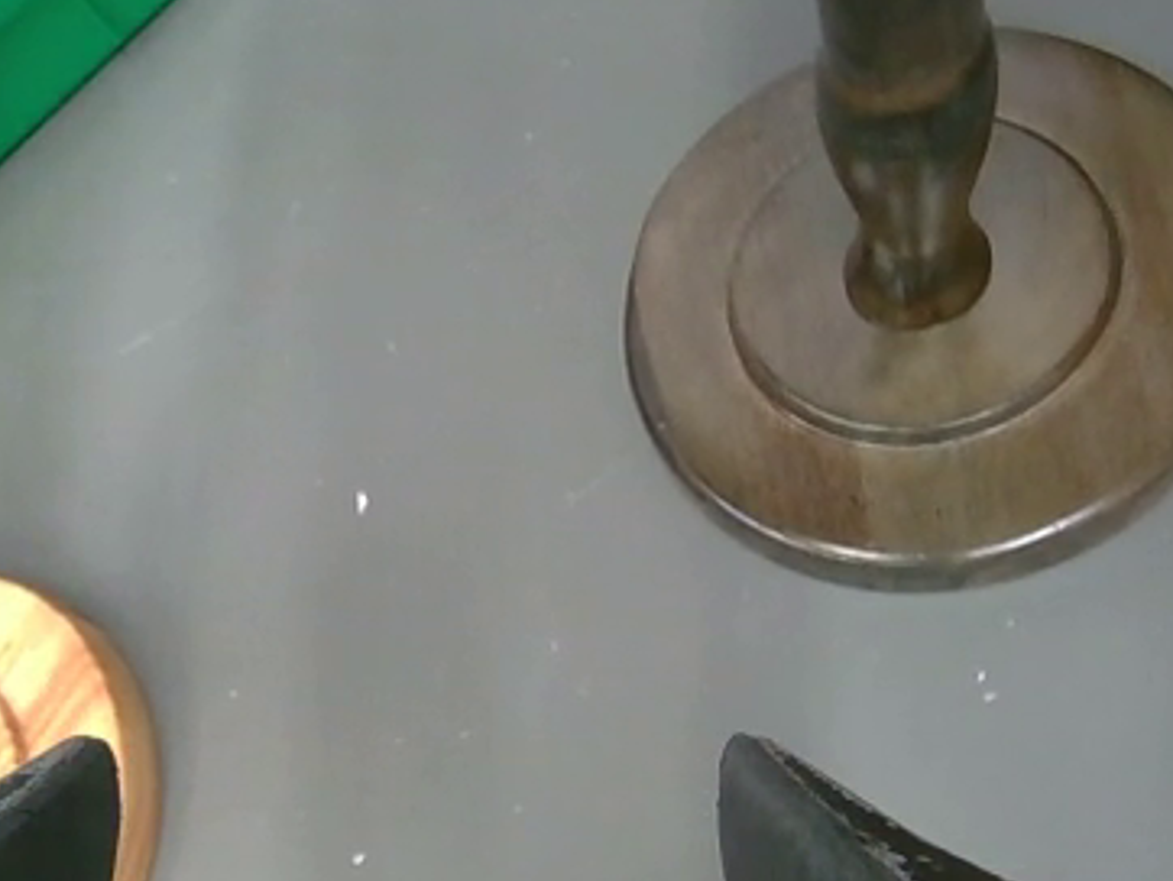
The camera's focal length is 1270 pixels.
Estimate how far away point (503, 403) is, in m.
0.379
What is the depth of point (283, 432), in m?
0.406
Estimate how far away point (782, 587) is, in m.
0.333
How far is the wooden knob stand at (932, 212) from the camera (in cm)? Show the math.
Real size ≈ 14.8 cm
Opposite edges: (650, 419), (1132, 68)
Size in the image = √((1132 − 650)² + (419 − 68)²) = 596 px
Distance from the camera = focal length × real size ÷ size in the image = 1270 × 14.8 ÷ 596 = 31.5 cm
